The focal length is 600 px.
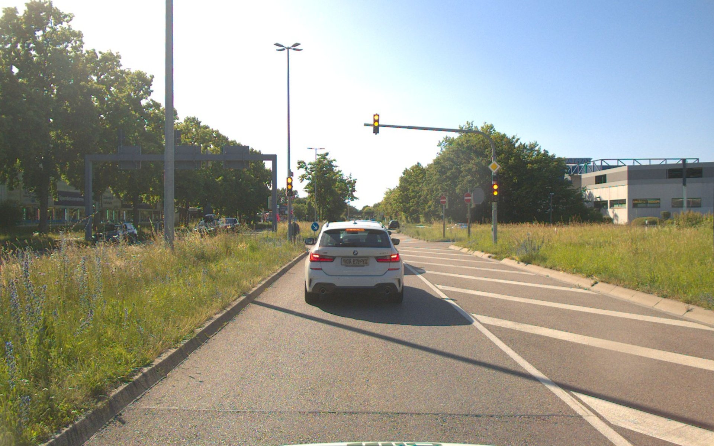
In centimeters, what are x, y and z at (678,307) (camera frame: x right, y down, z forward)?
(555, 148, 1055)

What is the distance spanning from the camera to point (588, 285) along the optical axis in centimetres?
1450

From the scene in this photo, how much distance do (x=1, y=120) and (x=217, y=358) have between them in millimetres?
32398

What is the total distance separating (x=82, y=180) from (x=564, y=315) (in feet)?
151

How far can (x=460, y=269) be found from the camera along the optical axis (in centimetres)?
1905

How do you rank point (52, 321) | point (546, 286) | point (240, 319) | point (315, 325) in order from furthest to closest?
point (546, 286) → point (240, 319) → point (315, 325) → point (52, 321)

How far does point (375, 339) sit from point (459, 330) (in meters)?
1.39

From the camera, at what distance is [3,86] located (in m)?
35.9

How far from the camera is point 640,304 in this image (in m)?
11.4

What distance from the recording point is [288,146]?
4688cm

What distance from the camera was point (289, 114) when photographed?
154 ft

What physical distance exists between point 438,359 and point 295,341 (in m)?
1.92

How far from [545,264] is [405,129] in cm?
1115

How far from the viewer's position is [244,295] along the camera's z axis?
11251mm

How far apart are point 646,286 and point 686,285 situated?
728 mm

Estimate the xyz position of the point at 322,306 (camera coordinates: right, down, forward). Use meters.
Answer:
(-0.72, 1.46, 10.62)

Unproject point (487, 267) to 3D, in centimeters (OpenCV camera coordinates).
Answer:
(407, 151, 1960)

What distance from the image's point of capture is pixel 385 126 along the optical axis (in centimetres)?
2736

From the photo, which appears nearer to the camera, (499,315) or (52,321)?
(52,321)

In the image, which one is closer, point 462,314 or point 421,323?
point 421,323

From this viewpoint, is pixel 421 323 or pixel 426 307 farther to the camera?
pixel 426 307

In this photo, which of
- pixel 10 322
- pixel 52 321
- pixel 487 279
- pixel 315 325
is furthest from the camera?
pixel 487 279

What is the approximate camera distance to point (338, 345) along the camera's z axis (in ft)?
24.4
